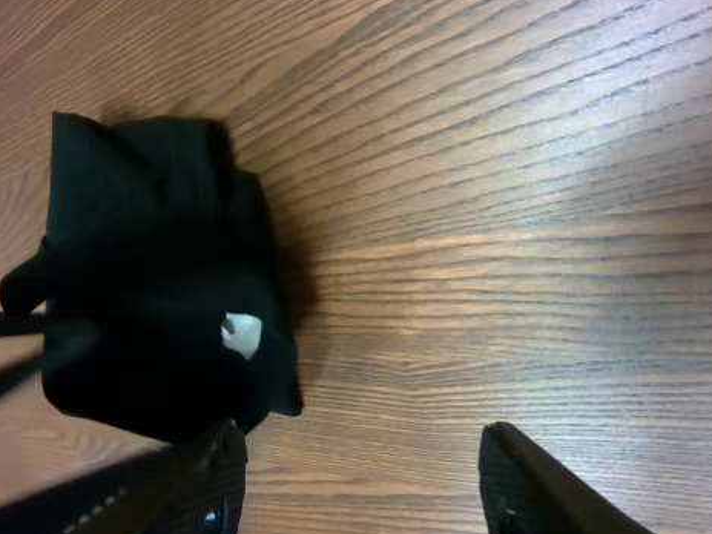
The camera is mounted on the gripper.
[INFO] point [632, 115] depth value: 20.4 cm
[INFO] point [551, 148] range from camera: 22.4 cm
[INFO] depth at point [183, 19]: 31.1 cm
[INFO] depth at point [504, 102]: 22.9 cm
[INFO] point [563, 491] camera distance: 6.4 cm
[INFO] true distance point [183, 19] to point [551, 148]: 23.8 cm
